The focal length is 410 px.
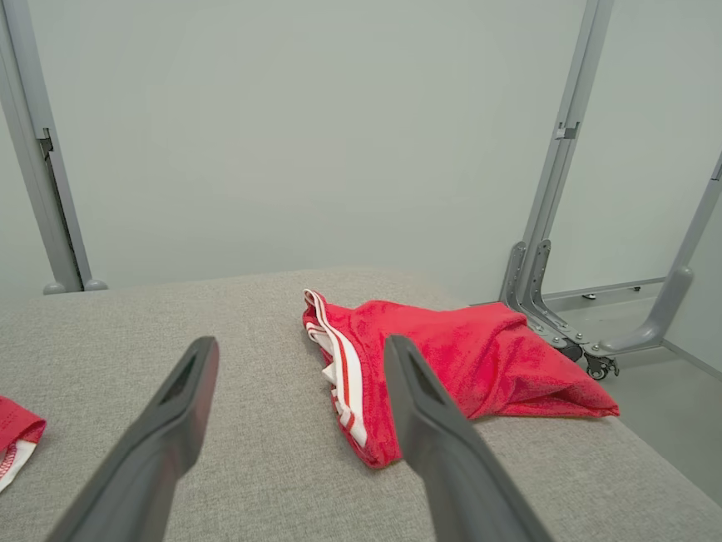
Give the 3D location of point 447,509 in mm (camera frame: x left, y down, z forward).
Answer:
(-14, 39, 70)

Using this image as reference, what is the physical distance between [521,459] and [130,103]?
66.9cm

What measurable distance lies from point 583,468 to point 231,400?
8.46 inches

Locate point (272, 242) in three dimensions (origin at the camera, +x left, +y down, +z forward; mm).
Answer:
(170, -53, 781)

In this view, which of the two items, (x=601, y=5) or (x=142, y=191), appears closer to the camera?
(x=142, y=191)

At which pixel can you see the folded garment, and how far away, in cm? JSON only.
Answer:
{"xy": [451, 360], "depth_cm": 29.5}

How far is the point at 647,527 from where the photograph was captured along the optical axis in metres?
0.224

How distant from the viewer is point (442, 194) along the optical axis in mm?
885

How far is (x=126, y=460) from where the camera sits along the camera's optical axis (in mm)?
61

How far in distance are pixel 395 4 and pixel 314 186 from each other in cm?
32.2

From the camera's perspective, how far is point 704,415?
2.700 feet

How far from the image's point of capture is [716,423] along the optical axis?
2.647ft

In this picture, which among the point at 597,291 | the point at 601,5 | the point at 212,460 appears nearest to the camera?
the point at 212,460

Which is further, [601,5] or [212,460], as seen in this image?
[601,5]

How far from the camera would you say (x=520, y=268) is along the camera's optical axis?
1.062m

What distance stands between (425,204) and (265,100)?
383mm

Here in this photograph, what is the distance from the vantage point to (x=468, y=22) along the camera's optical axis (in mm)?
755

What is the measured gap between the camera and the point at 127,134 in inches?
23.81
